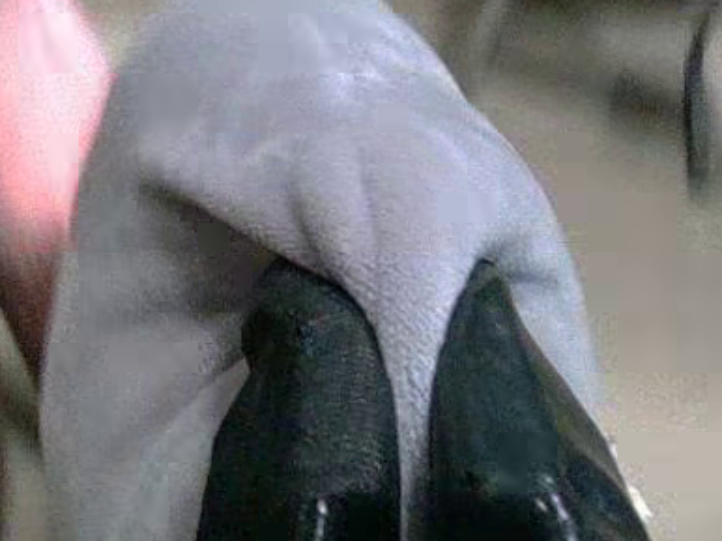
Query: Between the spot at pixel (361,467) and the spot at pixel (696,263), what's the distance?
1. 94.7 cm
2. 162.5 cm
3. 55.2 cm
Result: 1.
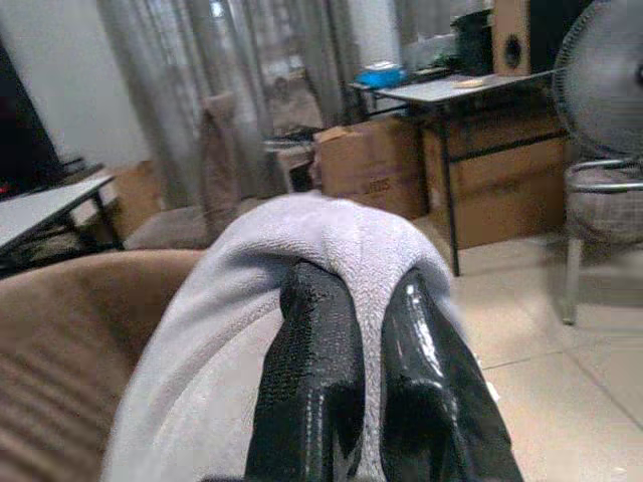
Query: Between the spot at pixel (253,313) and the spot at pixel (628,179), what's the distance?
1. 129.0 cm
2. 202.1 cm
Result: 1.
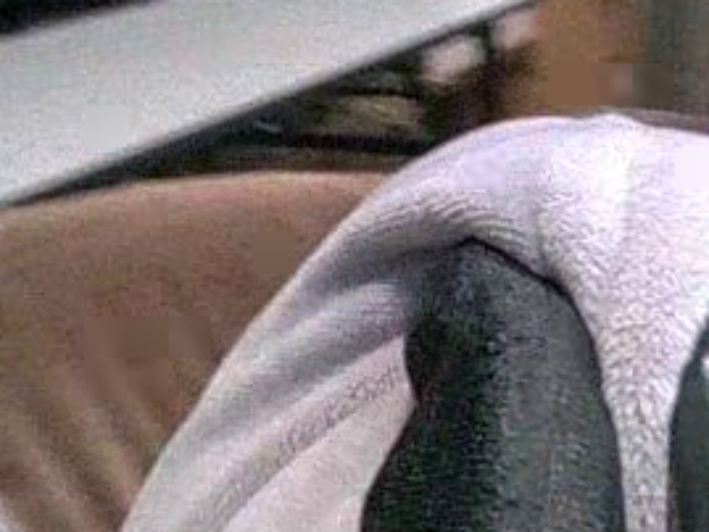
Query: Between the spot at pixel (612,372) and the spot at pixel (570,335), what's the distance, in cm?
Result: 0.4 cm
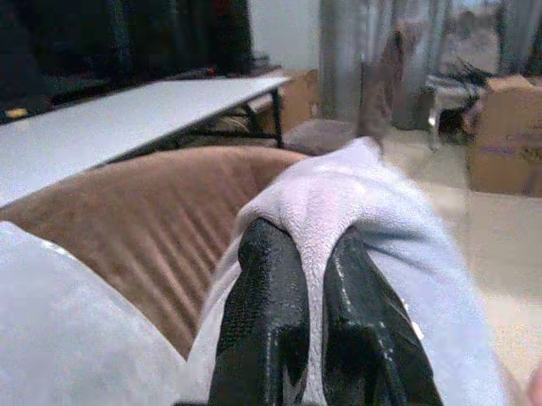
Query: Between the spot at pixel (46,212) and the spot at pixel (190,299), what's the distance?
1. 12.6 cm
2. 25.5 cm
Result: 2.
